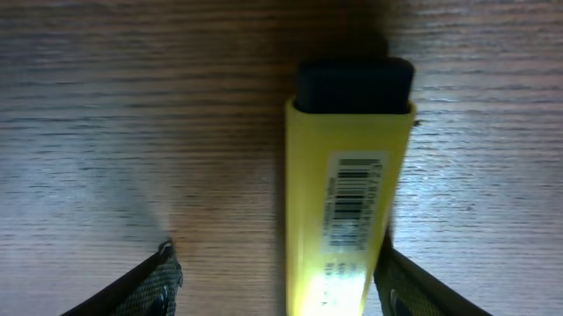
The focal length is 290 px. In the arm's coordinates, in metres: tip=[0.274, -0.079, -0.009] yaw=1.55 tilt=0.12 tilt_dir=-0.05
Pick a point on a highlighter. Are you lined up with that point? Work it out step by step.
Highlighter: pixel (350, 110)
Going straight down, the gripper lands at: (278, 250)
Error right in the picture ≈ 0.015 m
Error up in the picture ≈ 0.056 m
Picture right, in the arm's axes = (cos(yaw), sin(yaw)) = (cos(1.55), sin(1.55)) = (0.021, 1.000)
Picture up, in the arm's axes = (-sin(yaw), cos(yaw)) = (-1.000, 0.021)
Move = error right × picture right + error up × picture up = 0.015 × (0.021, 1.000) + 0.056 × (-1.000, 0.021) = (-0.056, 0.016) m
Target = tip + move = (0.274, -0.079) + (-0.056, 0.016) = (0.218, -0.063) m
Distance to move = √((-0.056)² + 0.016²) = 0.058 m
Lined up (within 0.02 m)? 0.058 ≥ 0.02, so no
